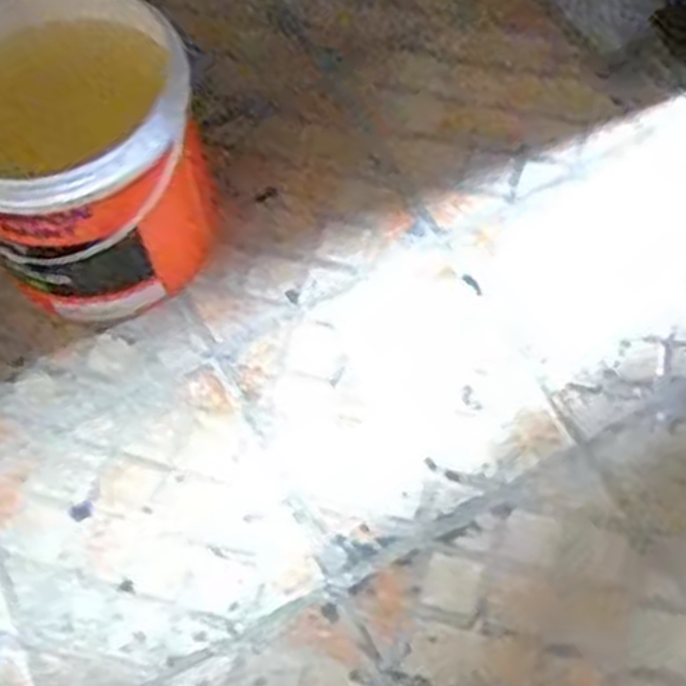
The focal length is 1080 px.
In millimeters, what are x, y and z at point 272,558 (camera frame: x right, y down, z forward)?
(-48, 147, 747)

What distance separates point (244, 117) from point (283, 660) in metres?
0.431

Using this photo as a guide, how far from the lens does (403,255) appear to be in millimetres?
848

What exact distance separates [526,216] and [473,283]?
0.239 feet

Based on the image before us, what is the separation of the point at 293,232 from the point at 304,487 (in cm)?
22.3

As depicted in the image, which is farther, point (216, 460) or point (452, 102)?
point (452, 102)

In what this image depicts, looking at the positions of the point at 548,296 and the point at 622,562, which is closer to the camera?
the point at 622,562

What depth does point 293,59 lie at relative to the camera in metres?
0.888

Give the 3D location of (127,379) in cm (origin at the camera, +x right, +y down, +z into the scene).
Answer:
(-16.3, 2.8, 81.6)

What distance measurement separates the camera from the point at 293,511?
0.760 metres

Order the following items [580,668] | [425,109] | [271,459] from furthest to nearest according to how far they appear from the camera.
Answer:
[425,109], [271,459], [580,668]

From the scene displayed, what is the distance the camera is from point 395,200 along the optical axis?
2.949 feet

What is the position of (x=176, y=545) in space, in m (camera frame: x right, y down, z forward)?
(-0.115, 0.139, 0.752)

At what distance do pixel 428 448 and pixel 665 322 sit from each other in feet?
0.668

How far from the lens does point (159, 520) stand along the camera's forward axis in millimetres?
763

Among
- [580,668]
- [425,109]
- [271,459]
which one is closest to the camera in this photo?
[580,668]

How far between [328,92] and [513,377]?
0.300 metres

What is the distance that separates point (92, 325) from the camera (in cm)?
84.0

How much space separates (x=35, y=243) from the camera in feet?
2.398

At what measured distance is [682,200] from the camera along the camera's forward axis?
847 mm

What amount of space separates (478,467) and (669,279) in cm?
21.2

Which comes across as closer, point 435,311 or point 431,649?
point 431,649

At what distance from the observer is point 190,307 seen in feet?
2.733
